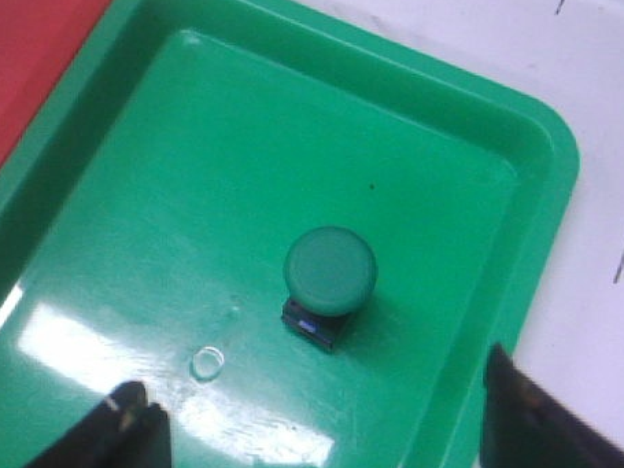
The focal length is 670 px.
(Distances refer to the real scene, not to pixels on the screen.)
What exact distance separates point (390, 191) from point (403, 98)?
0.171 feet

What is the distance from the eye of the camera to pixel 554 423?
3.60 inches

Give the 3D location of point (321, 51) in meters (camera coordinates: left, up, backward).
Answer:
(-0.005, 0.099, -0.368)

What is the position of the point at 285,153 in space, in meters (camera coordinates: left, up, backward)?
(0.014, 0.044, -0.368)

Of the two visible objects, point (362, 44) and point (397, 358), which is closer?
point (397, 358)

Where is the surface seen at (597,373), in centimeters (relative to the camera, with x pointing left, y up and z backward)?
(-14.0, -6.9, -33.5)

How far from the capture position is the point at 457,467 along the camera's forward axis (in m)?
0.290

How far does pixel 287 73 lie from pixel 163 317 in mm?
154

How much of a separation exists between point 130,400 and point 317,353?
0.771 ft

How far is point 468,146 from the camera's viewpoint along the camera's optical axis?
37.4 cm

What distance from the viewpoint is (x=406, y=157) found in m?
0.370

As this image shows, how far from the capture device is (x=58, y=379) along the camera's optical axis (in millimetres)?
322

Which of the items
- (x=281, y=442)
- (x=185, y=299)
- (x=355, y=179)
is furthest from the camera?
(x=355, y=179)

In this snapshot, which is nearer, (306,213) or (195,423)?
(195,423)

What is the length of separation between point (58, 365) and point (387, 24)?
0.858 feet

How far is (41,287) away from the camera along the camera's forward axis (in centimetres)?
33.7

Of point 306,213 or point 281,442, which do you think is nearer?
point 281,442

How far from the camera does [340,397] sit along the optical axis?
1.065 ft

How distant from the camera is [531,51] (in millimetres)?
398

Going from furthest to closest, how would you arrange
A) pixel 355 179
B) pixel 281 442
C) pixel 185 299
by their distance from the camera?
pixel 355 179, pixel 185 299, pixel 281 442

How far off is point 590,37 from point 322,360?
0.816ft

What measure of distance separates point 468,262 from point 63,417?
212 mm

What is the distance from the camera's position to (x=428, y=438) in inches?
12.14
